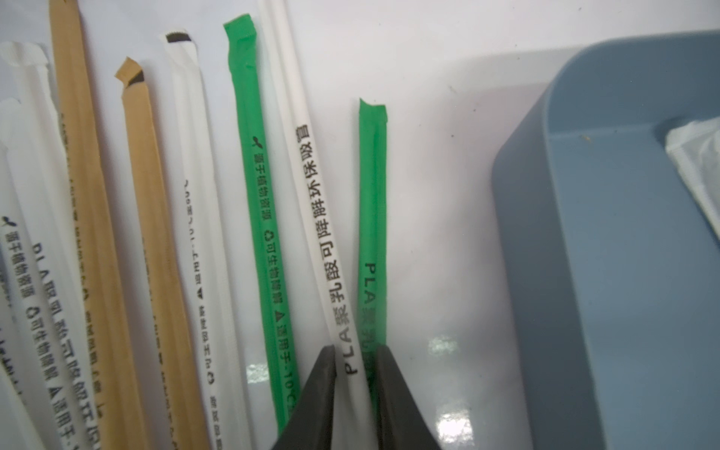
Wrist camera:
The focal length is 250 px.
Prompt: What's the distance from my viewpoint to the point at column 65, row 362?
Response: Approx. 9.3 cm

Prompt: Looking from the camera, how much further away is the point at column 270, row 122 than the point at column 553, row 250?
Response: Approx. 4.2 cm

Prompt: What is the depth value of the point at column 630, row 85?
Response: Approx. 8.7 cm

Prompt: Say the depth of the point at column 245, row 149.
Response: Approx. 10.7 cm

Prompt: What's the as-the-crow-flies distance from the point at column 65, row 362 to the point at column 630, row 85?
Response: Approx. 22.4 cm

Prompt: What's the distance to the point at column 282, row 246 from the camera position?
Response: Approx. 10.4 cm

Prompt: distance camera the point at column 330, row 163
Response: Approx. 10.9 cm

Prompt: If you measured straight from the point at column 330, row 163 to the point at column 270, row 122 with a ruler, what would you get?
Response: Approx. 3.2 cm

